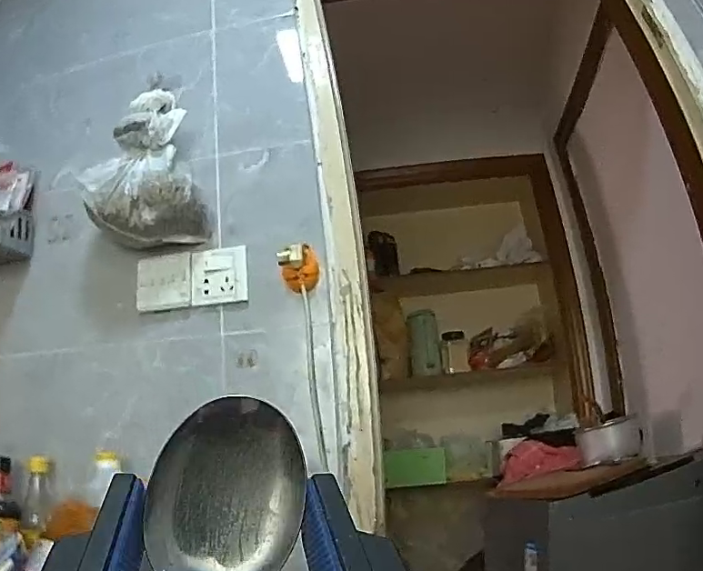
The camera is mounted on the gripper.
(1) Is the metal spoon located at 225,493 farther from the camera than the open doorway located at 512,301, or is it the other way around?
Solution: The open doorway is the farther one.
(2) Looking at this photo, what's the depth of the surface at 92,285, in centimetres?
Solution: I'd say 81.8 centimetres.
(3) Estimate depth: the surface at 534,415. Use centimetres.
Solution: About 202.3 centimetres from the camera.
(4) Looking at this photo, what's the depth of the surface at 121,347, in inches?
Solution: 30.7 inches or so.
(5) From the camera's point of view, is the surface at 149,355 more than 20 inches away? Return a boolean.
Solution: true
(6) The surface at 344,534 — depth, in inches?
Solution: I'd say 3.7 inches.
